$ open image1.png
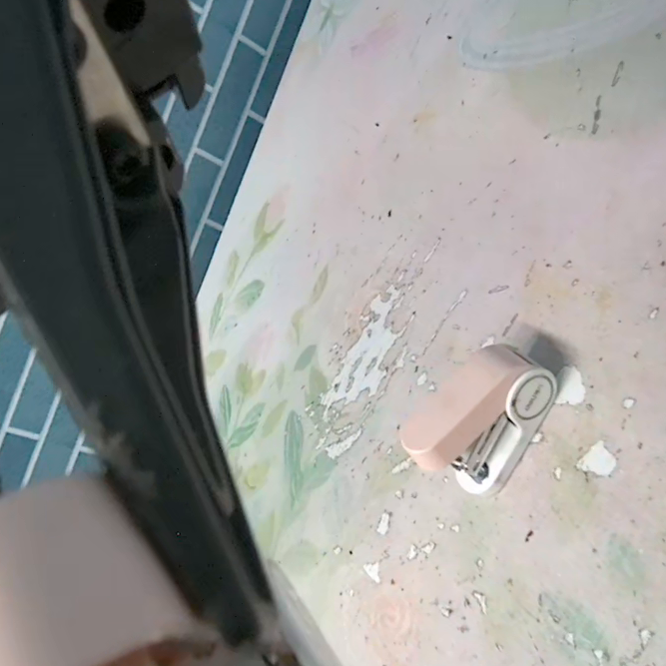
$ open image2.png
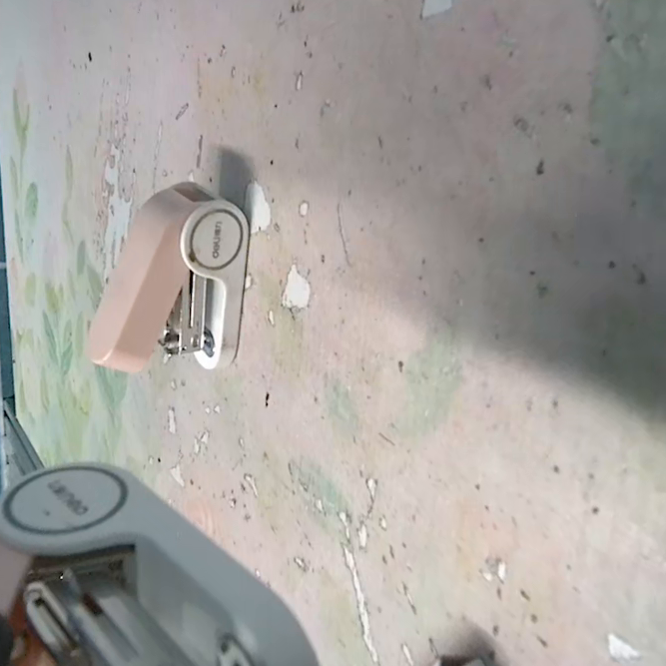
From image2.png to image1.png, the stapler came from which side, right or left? left
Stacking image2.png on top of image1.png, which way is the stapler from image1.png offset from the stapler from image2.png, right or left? right
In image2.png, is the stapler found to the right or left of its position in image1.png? left
